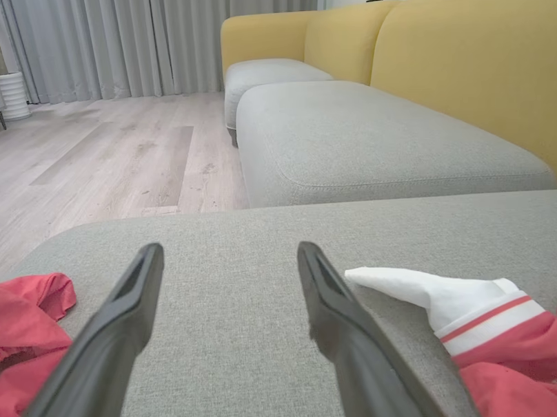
Quick one: the spot at pixel <23, 22> nearer the lens than the spot at pixel <31, 195>? (yes/no)
Answer: no
How far is it from the spot at pixel <255, 376> over to the spot at pixel <196, 321>, in mm?
Answer: 69 mm
Could you tell me how far apart the spot at pixel <14, 351> and the spot at pixel <23, 22> really are, in mm?
Answer: 4033 mm
Need depth of the spot at pixel <14, 351> from the camera. Measure in mm.
Answer: 187 mm
